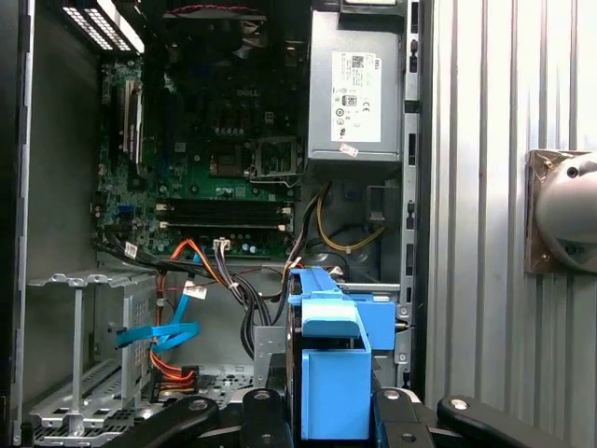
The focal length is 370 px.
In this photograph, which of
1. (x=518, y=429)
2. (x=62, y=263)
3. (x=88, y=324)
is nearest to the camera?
(x=518, y=429)

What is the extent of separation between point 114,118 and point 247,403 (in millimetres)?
444

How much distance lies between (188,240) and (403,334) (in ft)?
0.831

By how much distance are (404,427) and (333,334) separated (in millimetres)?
31

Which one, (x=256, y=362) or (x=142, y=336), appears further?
(x=256, y=362)

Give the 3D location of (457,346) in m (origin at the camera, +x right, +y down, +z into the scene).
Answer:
(0.209, 0.154, 0.477)

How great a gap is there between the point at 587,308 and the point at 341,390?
523mm

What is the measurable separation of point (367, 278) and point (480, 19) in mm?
378

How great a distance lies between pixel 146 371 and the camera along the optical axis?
1.232 ft

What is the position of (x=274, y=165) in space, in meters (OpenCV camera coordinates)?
(-0.026, -0.076, 0.451)

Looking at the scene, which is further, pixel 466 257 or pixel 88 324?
pixel 466 257

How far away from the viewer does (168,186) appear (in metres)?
0.455

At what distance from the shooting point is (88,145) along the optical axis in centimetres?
43.2

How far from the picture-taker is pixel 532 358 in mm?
479

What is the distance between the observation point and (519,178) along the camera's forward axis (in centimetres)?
48.0

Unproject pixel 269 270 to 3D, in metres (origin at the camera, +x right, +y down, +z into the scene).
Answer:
(-0.034, 0.052, 0.460)

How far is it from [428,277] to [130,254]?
11.58 inches

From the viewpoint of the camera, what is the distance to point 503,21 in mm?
484

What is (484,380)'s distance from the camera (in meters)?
0.478

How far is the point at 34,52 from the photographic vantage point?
33.8 cm

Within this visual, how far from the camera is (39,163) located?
13.74 inches

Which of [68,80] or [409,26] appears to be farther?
[68,80]

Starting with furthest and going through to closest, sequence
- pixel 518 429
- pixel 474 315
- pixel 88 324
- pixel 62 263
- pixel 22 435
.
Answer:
pixel 474 315 > pixel 88 324 > pixel 62 263 > pixel 22 435 > pixel 518 429
